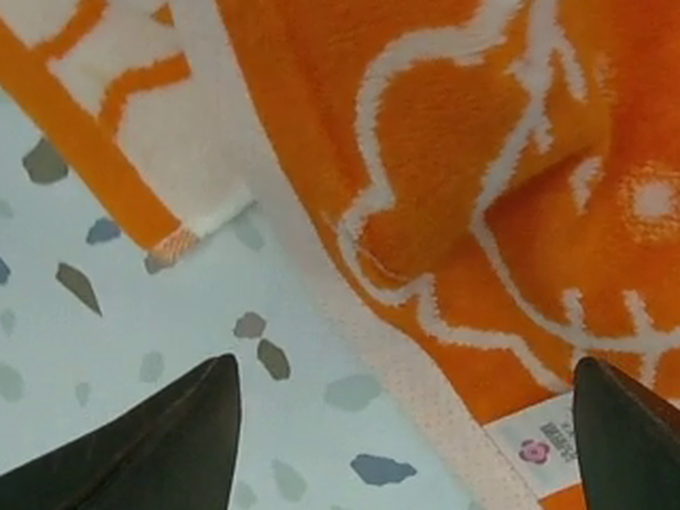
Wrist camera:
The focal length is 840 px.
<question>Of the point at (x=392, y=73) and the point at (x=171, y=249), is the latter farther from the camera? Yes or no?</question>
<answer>yes</answer>
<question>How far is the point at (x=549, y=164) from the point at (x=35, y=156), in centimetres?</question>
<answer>14.5 cm</answer>
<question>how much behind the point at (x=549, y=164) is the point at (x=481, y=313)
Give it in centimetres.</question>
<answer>4.8 cm</answer>
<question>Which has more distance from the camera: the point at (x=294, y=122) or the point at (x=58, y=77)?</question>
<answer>the point at (x=58, y=77)</answer>
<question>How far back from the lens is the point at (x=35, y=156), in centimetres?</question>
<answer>24.2 cm</answer>
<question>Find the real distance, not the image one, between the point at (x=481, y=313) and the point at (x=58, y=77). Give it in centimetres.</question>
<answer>13.0 cm</answer>
